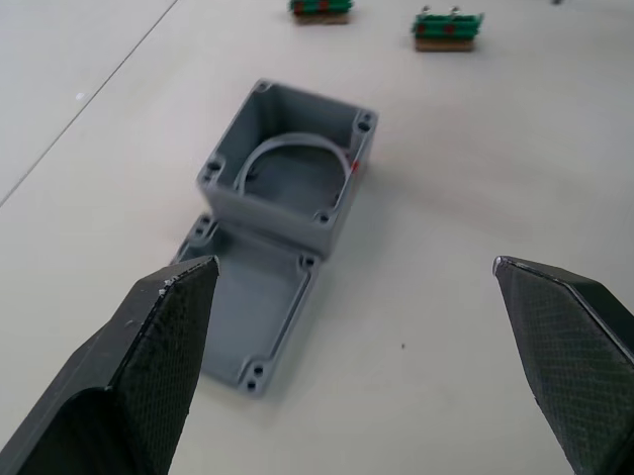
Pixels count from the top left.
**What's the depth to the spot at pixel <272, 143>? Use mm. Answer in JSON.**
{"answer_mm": 232}

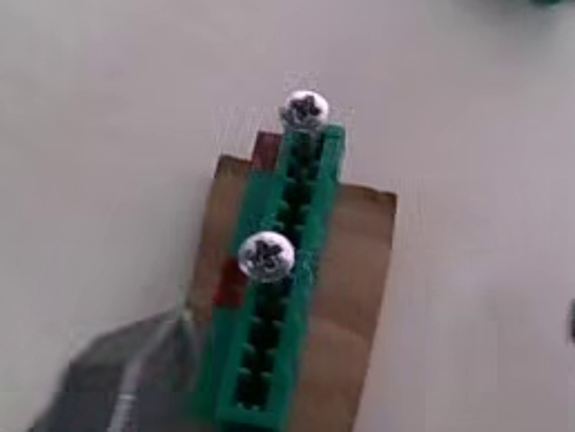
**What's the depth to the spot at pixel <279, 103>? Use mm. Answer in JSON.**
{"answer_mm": 139}

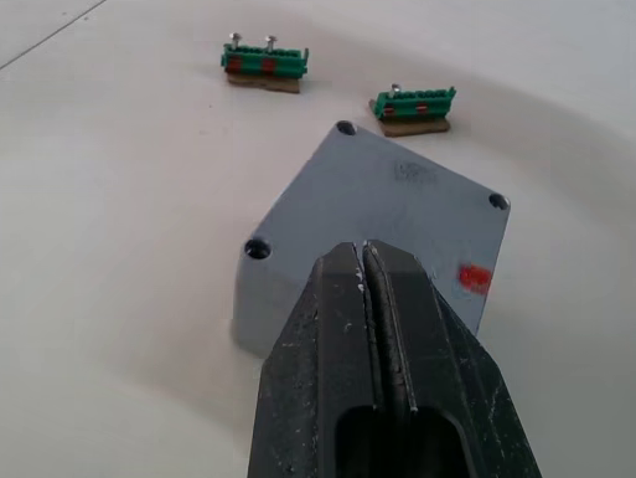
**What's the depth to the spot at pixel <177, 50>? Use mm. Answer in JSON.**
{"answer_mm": 273}

